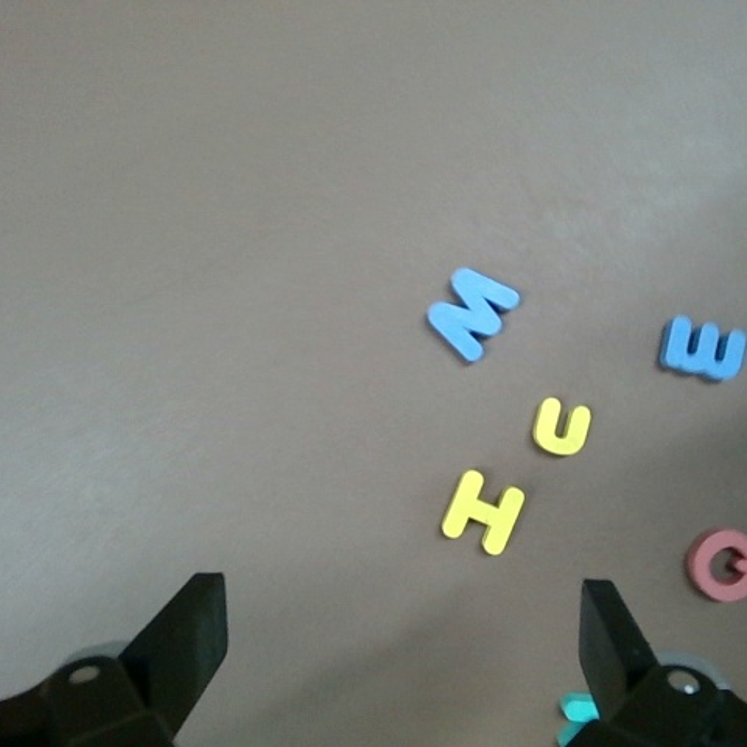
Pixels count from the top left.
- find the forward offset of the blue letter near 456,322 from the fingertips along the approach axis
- 120 millimetres
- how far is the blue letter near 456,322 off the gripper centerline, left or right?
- Right by 17 millimetres
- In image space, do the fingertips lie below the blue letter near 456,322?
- Yes
